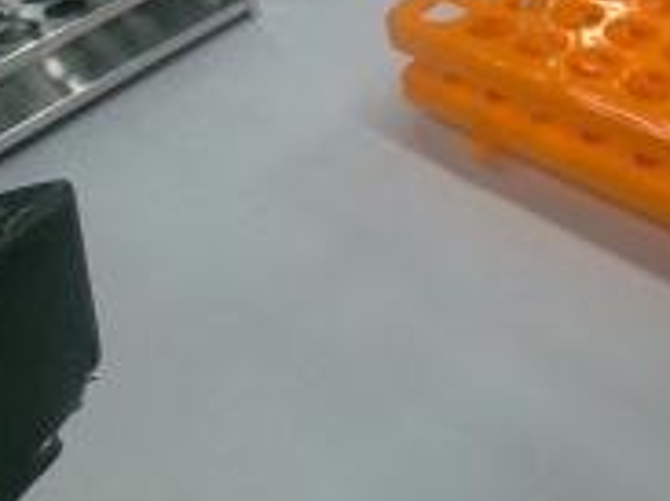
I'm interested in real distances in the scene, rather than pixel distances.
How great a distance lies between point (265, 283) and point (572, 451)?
120 millimetres

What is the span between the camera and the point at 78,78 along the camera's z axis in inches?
14.55

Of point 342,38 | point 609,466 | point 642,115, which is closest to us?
point 609,466

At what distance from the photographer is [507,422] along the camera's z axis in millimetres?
225

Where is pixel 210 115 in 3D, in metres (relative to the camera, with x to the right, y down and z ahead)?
(-0.054, -0.060, 0.359)

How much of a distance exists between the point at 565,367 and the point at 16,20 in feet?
0.880

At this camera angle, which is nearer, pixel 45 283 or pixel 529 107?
pixel 45 283

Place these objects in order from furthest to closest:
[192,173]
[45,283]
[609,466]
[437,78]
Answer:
1. [192,173]
2. [437,78]
3. [609,466]
4. [45,283]

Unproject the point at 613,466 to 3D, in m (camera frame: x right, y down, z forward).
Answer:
(0.075, 0.058, 0.209)

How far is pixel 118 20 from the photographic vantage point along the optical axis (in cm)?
37.5

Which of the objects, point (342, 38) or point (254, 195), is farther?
point (342, 38)

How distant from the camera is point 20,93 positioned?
35.8 cm

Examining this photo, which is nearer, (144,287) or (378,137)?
(144,287)

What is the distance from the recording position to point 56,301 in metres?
0.083

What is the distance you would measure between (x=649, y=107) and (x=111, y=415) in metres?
0.190

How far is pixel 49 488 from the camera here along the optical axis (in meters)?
0.242

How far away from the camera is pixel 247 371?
257 mm

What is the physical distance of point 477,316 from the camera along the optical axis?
0.253 metres

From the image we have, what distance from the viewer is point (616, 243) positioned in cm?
26.2

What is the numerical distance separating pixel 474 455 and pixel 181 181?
171 millimetres

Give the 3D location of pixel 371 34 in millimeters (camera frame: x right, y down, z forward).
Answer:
(18, -105, 383)

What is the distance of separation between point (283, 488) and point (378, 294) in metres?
0.072
